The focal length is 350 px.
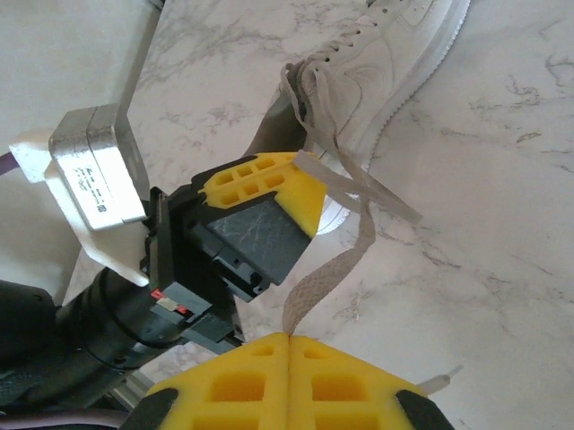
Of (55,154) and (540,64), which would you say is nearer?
(55,154)

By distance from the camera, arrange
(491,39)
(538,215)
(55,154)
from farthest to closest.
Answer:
(491,39) > (538,215) > (55,154)

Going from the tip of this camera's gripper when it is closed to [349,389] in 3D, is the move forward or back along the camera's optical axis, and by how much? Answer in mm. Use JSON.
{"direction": "back", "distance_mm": 21}

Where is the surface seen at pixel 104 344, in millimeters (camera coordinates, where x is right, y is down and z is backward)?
(-95, 66, -183)

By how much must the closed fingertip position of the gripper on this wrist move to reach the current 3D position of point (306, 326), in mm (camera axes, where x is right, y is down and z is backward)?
(17, 63, -230)

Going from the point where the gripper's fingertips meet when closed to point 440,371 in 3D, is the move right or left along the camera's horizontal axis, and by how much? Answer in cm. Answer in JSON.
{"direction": "right", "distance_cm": 10.8}

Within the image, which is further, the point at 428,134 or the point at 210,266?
the point at 428,134

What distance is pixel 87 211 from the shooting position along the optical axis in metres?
0.145

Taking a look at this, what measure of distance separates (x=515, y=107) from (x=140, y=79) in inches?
26.76

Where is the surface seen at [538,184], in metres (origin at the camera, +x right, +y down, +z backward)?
(0.174, -0.023, -0.241)

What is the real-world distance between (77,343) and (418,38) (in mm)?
316

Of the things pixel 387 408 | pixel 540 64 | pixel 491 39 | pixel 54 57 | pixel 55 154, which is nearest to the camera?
pixel 387 408

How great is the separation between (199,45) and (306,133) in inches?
16.59

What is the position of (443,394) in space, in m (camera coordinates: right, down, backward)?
(0.108, 0.122, -0.242)

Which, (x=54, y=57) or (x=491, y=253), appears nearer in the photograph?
(x=491, y=253)

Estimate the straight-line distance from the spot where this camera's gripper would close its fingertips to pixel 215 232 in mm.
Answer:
86

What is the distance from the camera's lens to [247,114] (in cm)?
46.2

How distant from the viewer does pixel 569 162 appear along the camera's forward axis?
23.4 centimetres

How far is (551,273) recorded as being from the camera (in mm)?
224

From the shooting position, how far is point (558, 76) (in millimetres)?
252

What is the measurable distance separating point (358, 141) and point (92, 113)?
0.206 metres

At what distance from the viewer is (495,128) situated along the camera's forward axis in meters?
0.268

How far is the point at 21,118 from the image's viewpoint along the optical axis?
2.100 feet

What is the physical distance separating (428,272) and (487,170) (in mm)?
89

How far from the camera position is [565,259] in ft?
0.725

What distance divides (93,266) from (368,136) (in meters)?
0.533

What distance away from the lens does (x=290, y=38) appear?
0.451 m
